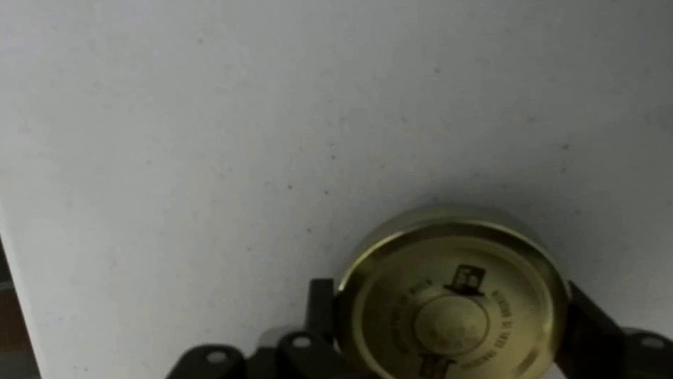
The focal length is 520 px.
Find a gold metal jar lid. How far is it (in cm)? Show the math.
Pixel: (453, 289)
Edge pixels: (364, 242), (546, 369)
Apparent size = √((546 − 364)² + (369 − 242)²) = 222 px
Real size ≈ 6.5 cm
Depth = focal length × real size / apparent size = 520 × 6.5 / 222 = 15.2 cm
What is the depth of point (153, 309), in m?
0.187
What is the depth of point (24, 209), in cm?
17.7
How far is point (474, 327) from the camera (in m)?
0.149
